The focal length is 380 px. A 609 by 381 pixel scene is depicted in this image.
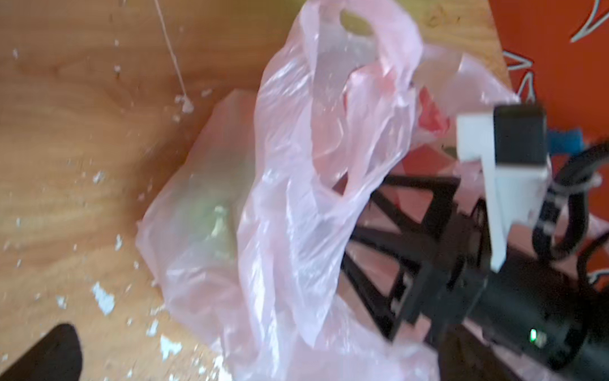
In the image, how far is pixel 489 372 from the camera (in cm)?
8.5

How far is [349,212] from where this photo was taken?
0.217 meters

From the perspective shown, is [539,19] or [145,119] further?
[539,19]

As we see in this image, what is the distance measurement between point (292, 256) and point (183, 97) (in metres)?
0.156

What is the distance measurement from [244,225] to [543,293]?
19.3cm

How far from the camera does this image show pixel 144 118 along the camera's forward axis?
26.6 centimetres

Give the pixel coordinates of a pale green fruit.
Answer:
[210, 210]

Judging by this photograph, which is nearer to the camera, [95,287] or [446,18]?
[95,287]

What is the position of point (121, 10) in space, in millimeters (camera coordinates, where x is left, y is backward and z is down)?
(139, -258, -128)

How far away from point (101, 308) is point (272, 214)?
137 millimetres

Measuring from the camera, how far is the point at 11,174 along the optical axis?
0.212 metres

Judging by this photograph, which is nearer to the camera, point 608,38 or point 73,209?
point 73,209

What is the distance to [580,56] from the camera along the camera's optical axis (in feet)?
2.104

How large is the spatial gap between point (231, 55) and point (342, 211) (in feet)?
0.587

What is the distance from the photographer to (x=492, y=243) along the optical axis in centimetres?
26.6

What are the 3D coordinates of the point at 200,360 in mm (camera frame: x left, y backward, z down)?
(76, -283, 111)

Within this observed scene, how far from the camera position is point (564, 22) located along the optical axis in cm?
64.3

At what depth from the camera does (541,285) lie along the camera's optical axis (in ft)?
0.881
